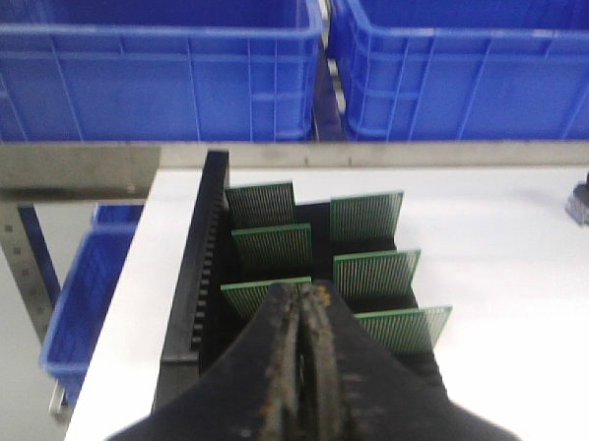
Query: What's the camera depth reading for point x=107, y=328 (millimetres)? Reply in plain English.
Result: 401 mm, roughly.
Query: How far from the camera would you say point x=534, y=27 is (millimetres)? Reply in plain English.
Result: 826 mm.
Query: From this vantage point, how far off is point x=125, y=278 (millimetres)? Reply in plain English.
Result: Somewhere near 447 mm.
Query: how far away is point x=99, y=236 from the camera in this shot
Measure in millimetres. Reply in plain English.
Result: Close to 996 mm.
